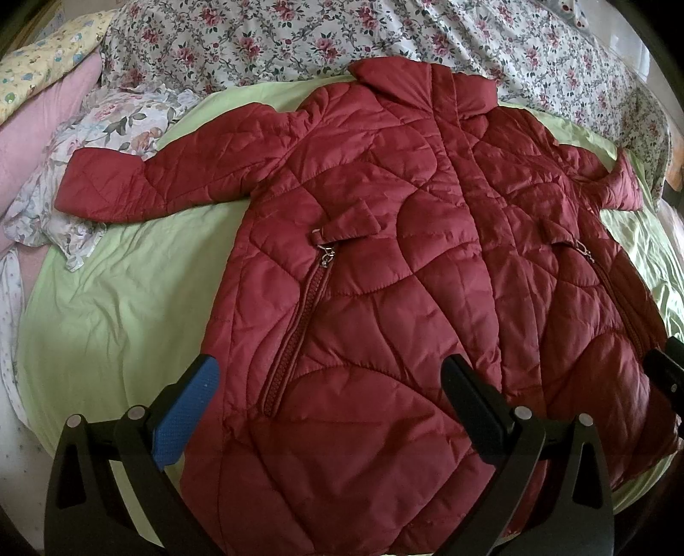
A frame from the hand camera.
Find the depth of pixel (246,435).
15.6 cm.

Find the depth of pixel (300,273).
22.2 cm.

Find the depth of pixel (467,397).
7.9 cm.

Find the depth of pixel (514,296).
19.5 cm.

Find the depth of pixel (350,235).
22.4 cm.

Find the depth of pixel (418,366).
17.4 cm.

